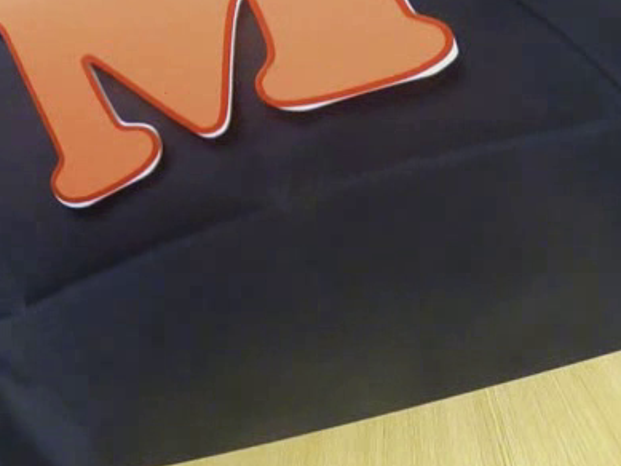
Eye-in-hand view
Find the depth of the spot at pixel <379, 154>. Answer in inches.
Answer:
16.9in
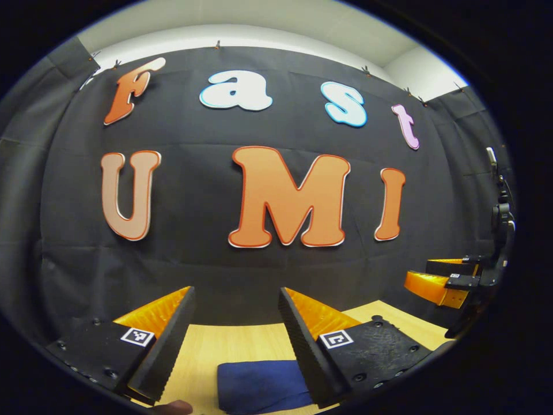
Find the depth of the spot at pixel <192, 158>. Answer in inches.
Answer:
18.2in
